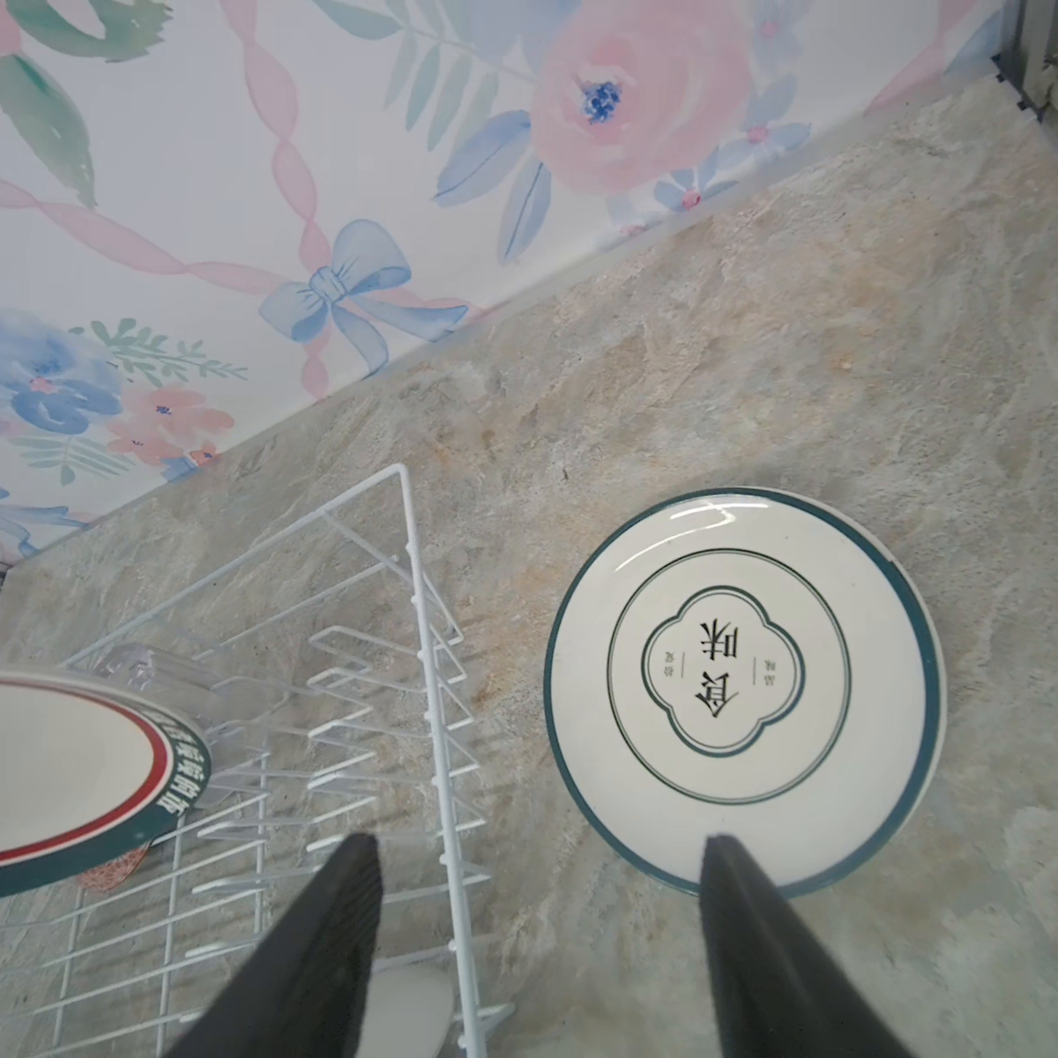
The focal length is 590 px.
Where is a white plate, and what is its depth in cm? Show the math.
Position in the image: (745, 689)
Edge pixels: (544, 683), (945, 697)
Span in pixels = sqrt((945 - 544)^2 + (697 - 683)^2) = 401 px
Real span ≈ 18.0 cm
Depth = focal length * real span / span in pixels = 590 * 18.0 / 401 = 26.5 cm
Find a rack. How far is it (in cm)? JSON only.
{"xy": [322, 629], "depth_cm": 45.7}
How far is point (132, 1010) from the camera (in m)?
0.405
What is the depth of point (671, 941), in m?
0.274
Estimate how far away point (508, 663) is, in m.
0.368
